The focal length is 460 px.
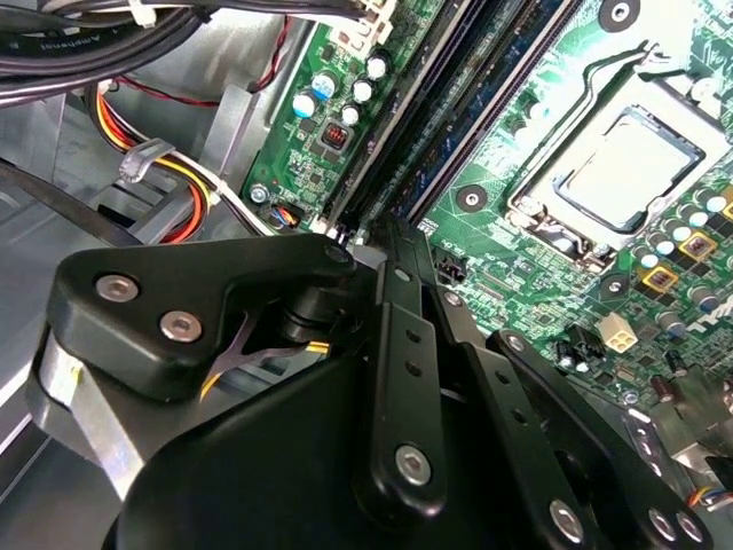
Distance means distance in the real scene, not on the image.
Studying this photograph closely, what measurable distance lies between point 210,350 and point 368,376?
0.093 ft

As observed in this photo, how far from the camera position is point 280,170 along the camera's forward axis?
179 mm

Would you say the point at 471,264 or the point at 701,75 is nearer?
the point at 701,75

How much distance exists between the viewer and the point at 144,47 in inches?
4.43

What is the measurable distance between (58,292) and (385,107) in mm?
114

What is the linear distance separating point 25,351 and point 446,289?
0.349 ft

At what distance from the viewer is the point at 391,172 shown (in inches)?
6.70

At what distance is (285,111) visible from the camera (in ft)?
0.549

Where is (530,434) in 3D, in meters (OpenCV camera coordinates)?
(0.030, 0.030, 0.082)

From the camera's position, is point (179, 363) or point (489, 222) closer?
point (179, 363)

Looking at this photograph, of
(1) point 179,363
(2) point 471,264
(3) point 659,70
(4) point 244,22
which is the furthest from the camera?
(2) point 471,264

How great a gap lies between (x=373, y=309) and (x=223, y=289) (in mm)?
34

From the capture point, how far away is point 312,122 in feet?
0.539

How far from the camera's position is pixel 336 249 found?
0.121m

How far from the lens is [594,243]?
0.179 metres

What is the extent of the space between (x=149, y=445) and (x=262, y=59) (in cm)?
14.8

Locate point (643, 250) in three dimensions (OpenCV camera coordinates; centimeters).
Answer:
(11.0, -0.8, 17.8)

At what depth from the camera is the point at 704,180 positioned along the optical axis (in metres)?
0.162

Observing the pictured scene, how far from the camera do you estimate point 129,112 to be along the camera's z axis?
187 millimetres

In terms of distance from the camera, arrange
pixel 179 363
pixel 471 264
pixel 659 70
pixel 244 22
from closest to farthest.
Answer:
pixel 179 363 → pixel 659 70 → pixel 244 22 → pixel 471 264

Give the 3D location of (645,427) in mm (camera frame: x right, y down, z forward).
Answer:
(146, 81, 233)

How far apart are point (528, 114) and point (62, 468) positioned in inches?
8.63

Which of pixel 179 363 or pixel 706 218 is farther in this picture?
pixel 706 218
